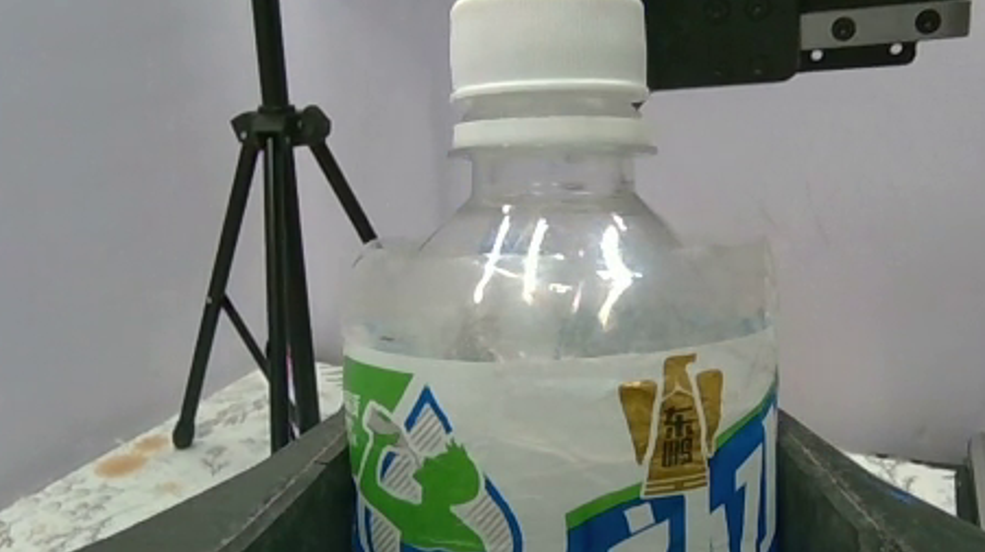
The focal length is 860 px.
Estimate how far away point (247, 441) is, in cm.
77.5
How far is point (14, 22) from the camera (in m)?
0.66
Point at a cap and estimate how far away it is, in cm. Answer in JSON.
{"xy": [520, 38], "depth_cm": 11.3}
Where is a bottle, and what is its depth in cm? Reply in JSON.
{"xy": [560, 367], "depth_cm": 10.1}
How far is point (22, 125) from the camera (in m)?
0.67
